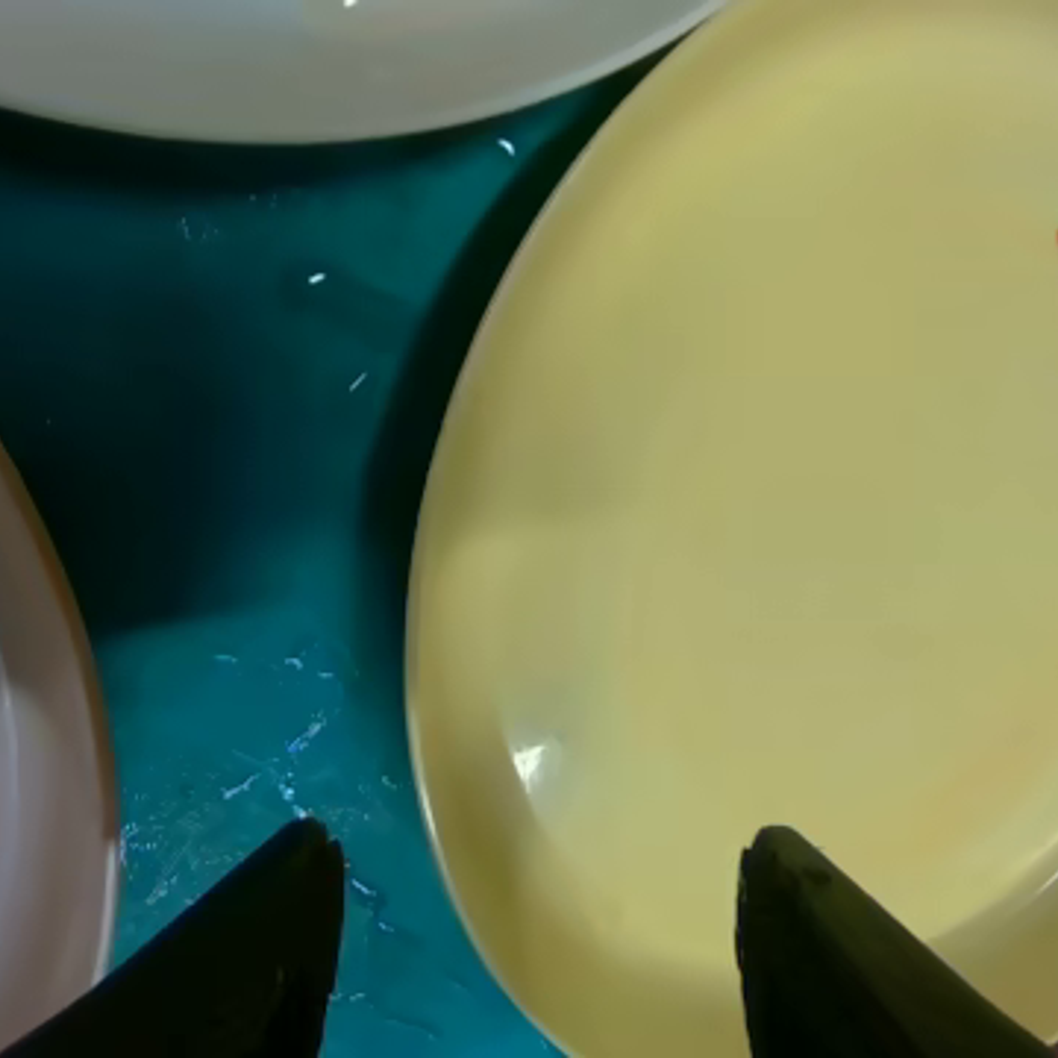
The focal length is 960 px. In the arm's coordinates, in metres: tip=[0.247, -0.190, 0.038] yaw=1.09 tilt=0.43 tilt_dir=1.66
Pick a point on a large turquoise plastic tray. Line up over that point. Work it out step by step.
Large turquoise plastic tray: pixel (248, 351)
Spot straight below the gripper: (446, 737)
Gap right in the picture ~ -0.021 m
Gap up in the picture ~ 0.050 m
Picture right, in the arm's axes = (cos(yaw), sin(yaw)) = (cos(1.09), sin(1.09)) = (0.462, 0.887)
Picture up, in the arm's axes = (-sin(yaw), cos(yaw)) = (-0.887, 0.462)
Move = gap right * picture right + gap up * picture up = -0.021 * (0.462, 0.887) + 0.050 * (-0.887, 0.462) = (-0.054, 0.004) m
New position = tip + move = (0.247, -0.190) + (-0.054, 0.004) = (0.193, -0.186) m
Length of the move = sqrt((-0.054)**2 + 0.004**2) = 0.054 m
Lined up already (within 0.02 m)? 0.054 >= 0.02, so no
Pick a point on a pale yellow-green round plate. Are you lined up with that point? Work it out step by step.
Pale yellow-green round plate: pixel (862, 559)
Spot straight below the gripper: (446, 737)
Gap right in the picture ~ 0.073 m
Gap up in the picture ~ 0.016 m
Picture right, in the arm's axes = (cos(yaw), sin(yaw)) = (cos(1.09), sin(1.09)) = (0.462, 0.887)
Picture up, in the arm's axes = (-sin(yaw), cos(yaw)) = (-0.887, 0.462)
Move = gap right * picture right + gap up * picture up = 0.073 * (0.462, 0.887) + 0.016 * (-0.887, 0.462) = (0.020, 0.072) m
New position = tip + move = (0.247, -0.190) + (0.020, 0.072) = (0.267, -0.118) m
Length of the move = sqrt(0.020**2 + 0.072**2) = 0.075 m
Lined up (within 0.02 m)? 0.075 >= 0.02, so no
